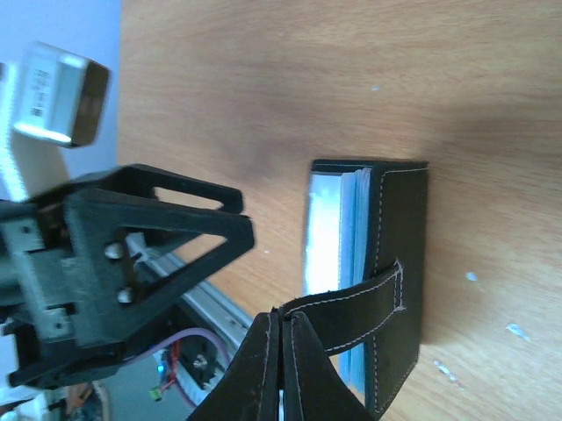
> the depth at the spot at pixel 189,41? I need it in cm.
36.1 cm
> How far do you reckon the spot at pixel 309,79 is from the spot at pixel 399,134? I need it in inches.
3.2 in
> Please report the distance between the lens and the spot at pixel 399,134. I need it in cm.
19.6 cm
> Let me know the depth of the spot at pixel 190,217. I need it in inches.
6.1 in
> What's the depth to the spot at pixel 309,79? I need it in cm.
24.3 cm
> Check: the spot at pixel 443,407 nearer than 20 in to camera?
yep
